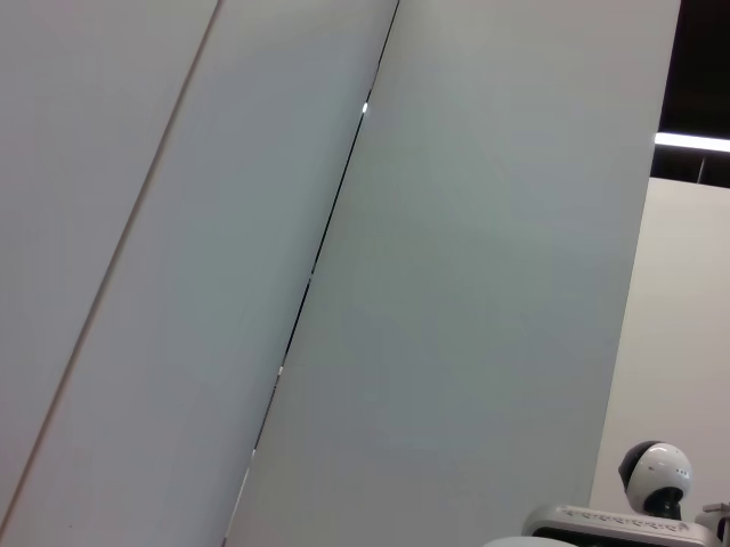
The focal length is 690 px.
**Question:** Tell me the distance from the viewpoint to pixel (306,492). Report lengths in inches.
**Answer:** 34.0

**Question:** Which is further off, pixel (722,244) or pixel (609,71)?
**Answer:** pixel (722,244)

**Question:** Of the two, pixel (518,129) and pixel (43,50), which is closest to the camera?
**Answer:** pixel (43,50)

